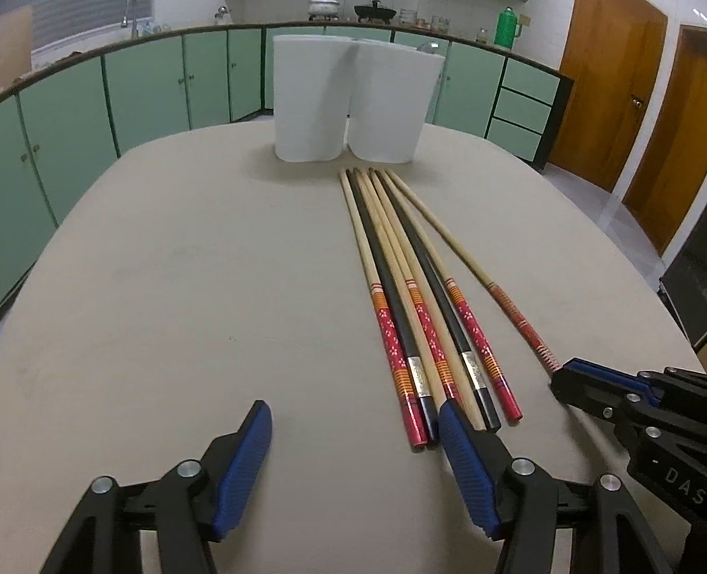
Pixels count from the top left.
> Find a beige table and give the pixel. Return JSON.
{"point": [172, 305]}
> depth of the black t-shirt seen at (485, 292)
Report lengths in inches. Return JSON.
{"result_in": null}
> Report the point-to-point distance between the point at (309, 444) and the point at (277, 314). Report lengths in inches. Return JSON.
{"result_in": 2.6}
> Depth of the point at (241, 164) from the viewer? Report lengths in inches. Return JSON.
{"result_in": 10.8}
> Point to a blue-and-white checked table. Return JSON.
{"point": null}
